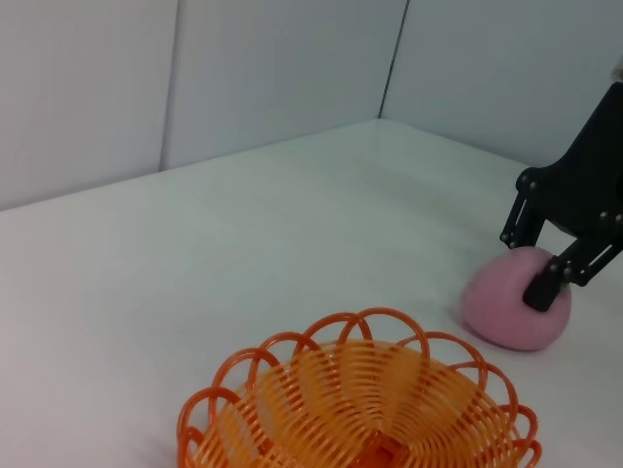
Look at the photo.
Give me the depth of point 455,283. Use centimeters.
Approx. 49.0 centimeters
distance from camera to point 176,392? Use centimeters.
Approx. 33.2 centimeters
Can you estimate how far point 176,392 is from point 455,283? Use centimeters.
Approx. 22.9 centimeters
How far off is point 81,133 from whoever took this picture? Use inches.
Approx. 19.4 inches
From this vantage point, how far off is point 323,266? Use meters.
Approx. 0.476 meters
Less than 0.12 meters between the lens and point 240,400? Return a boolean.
False
